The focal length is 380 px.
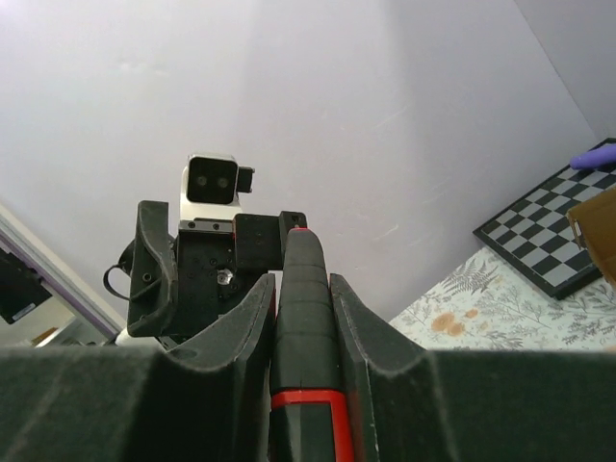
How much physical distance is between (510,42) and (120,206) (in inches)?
33.02

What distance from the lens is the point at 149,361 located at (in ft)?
0.12

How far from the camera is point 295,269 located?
0.13 meters

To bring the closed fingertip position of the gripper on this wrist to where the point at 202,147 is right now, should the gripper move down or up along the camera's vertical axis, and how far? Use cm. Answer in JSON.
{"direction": "up", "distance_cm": 18.9}

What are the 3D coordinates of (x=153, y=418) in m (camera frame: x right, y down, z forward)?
(-0.016, 0.019, 0.038)

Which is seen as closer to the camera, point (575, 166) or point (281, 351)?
point (281, 351)

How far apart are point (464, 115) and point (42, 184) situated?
0.85 m

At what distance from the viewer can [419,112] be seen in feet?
2.48

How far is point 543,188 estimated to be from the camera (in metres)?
0.76

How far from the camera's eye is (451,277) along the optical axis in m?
0.77

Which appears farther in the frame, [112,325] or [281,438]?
[112,325]

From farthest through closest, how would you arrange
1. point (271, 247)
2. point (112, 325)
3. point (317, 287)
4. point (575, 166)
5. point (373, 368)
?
point (112, 325), point (575, 166), point (271, 247), point (317, 287), point (373, 368)

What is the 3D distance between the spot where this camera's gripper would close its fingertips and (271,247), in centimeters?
17.0

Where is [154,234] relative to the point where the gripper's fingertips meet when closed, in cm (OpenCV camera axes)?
(-10.6, -2.0, 11.5)

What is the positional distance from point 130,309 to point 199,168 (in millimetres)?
133

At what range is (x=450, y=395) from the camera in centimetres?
3.5

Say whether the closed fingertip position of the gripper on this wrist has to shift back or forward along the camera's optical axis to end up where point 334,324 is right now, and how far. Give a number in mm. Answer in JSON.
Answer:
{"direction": "back", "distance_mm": 42}

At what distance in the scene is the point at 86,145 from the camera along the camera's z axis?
2.347 ft

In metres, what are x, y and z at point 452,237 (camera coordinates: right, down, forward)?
(0.313, 0.004, 0.816)

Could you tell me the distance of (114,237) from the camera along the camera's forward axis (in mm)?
756

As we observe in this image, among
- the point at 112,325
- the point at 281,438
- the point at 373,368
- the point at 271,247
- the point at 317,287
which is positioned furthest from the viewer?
the point at 112,325

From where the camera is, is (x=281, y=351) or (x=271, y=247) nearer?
(x=281, y=351)

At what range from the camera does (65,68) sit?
685 mm

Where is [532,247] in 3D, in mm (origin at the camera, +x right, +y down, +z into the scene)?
(380, 21, 635)

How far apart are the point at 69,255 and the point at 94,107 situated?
0.30 m

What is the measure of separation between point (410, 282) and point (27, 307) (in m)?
0.86

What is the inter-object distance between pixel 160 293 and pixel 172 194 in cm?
55.0
